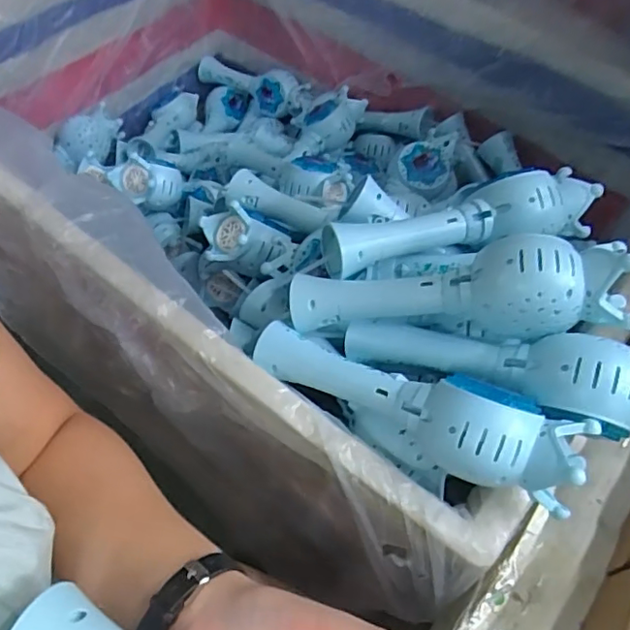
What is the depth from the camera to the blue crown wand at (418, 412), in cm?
40.0
